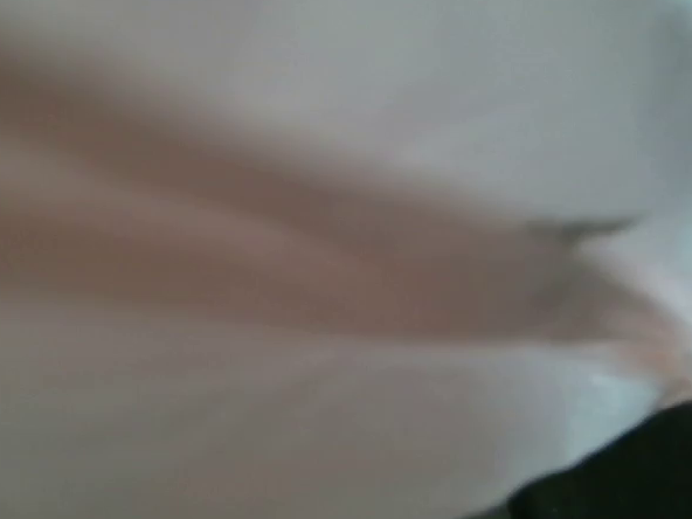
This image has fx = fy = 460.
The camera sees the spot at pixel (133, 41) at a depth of 201 millimetres.
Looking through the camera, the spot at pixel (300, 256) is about 200 millimetres away.
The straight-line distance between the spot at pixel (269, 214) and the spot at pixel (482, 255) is 97 millimetres.
